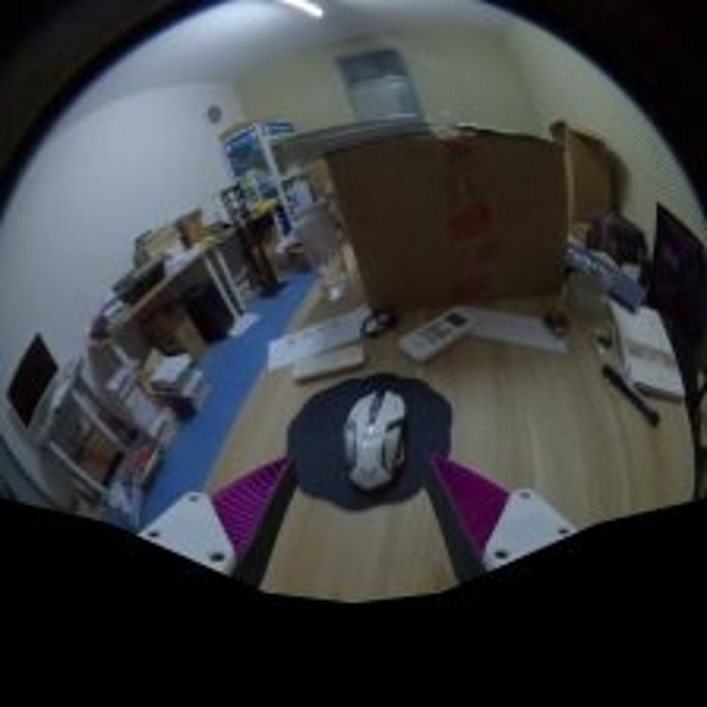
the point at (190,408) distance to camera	150.7 cm
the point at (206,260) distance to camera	196.0 cm
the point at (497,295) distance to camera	46.8 cm
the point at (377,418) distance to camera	30.9 cm
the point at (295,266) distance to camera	282.7 cm
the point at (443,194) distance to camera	35.9 cm
